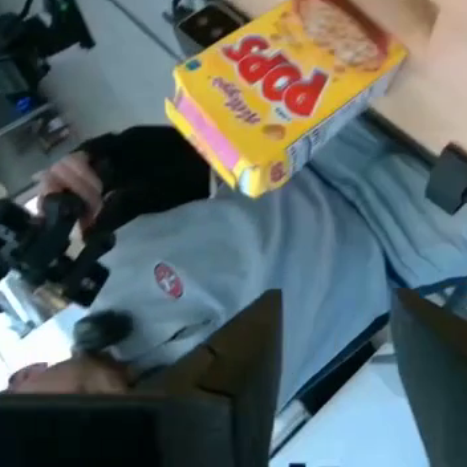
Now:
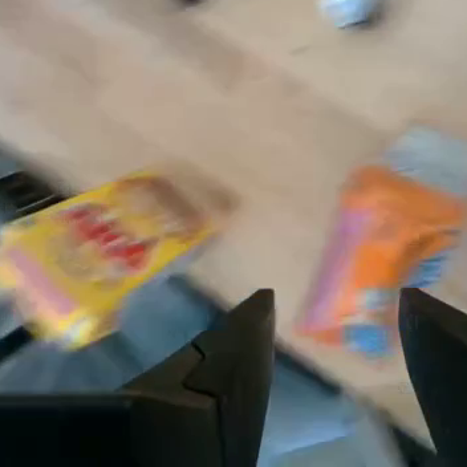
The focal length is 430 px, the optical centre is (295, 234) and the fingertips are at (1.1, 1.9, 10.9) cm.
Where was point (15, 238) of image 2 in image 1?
[182, 80]
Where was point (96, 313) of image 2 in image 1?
[262, 164]
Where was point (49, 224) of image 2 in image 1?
[214, 63]
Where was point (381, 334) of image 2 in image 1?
out of view
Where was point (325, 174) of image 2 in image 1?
out of view
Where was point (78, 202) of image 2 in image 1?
[243, 35]
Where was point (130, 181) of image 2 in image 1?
out of view
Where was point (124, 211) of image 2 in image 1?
[288, 42]
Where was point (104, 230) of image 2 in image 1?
[265, 69]
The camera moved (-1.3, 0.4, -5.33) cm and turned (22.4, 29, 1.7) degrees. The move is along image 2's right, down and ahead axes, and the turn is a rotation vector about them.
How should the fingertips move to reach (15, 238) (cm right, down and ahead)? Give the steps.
Same point in image 1: (182, 80)
Lens distortion: small
Corrected for the turn = (182, 80) rotated by (-22.4, -29, -1.7) degrees = (-101, 246)
Shift in x = -101 − 15 = -116 px
Pixels from centre = -101 − 295 = -396 px
Depth = (focal length × move right − pixels from centre × move ahead) ÷ shift = (430 × (-1.3) − (-396) × (-5.33)) ÷ (-116) = (-559 − 2110.68) ÷ (-116) = -2669.68 ÷ (-116) = 23.0 cm
Right of the camera = (x − centre x) × depth ÷ focal length = (15 − 295) × 23.0 ÷ 430 = -15.0 cm
Down from the camera = (y − centre y) × depth ÷ focal length = (238 − 234) × 23.0 ÷ 430 = 0.2 cm
From the fingertips = (right, down, depth) − fingertips = (-15.0, 0.2, 23.0) − (1.1, 1.9, 10.9) = (-16.1, -1.7, 12.1) cm
Between the fingers? no
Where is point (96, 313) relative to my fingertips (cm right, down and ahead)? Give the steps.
Same point in image 1: (262, 164)
Lens distortion: small
Corrected for the turn = (262, 164) rotated by (-22.4, -29, -1.7) degrees = (6, 347)
Shift in x = 6 − 96 = -90 px
Pixels from centre = 6 − 295 = -289 px
Depth = (focal length × move right − pixels from centre × move ahead) ÷ shift = (430 × (-1.3) − (-289) × (-5.33)) ÷ (-90) = (-559 − 1540.37) ÷ (-90) = -2099.37 ÷ (-90) = 23.3 cm
Right of the camera = (x − centre x) × depth ÷ focal length = (96 − 295) × 23.3 ÷ 430 = -10.8 cm
Down from the camera = (y − centre y) × depth ÷ focal length = (313 − 234) × 23.3 ÷ 430 = 4.3 cm
From the fingertips = (right, down, depth) − fingertips = (-10.8, 4.3, 23.3) − (1.1, 1.9, 10.9) = (-11.9, 2.4, 12.4) cm
Between the fingers? no
